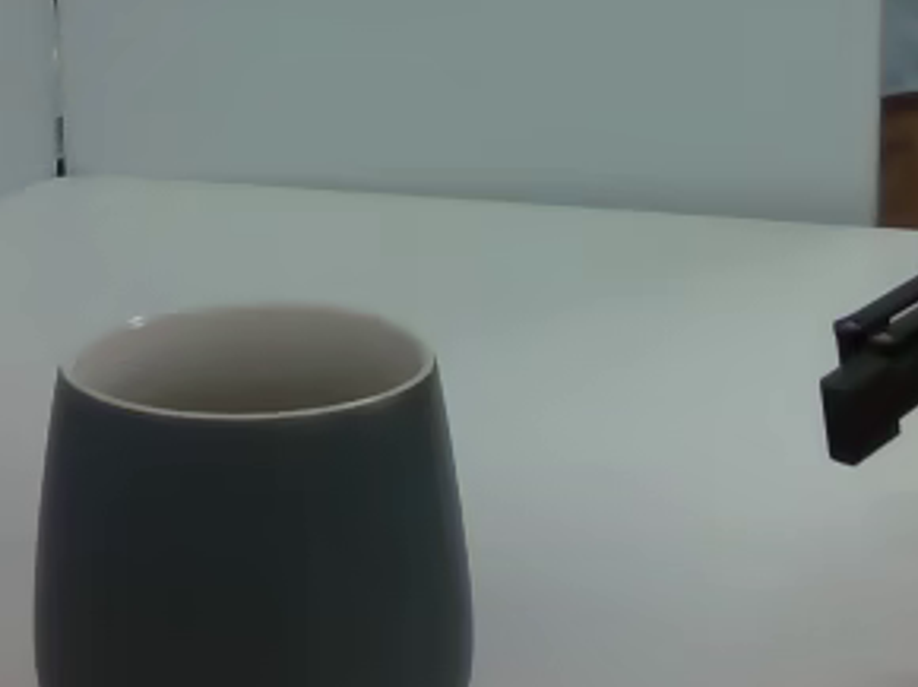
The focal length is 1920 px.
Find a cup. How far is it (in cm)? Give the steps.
Pixel: (254, 558)
Edge pixels: (39, 563), (463, 563)
Size in the image = 463 - 39 = 424 px
True size ≈ 8.7 cm
Distance = focal length * true size / size in the image = 1920 * 8.7 / 424 = 39.4 cm
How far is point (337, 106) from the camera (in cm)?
93.4
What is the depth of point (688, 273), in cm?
77.9
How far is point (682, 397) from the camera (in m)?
0.631
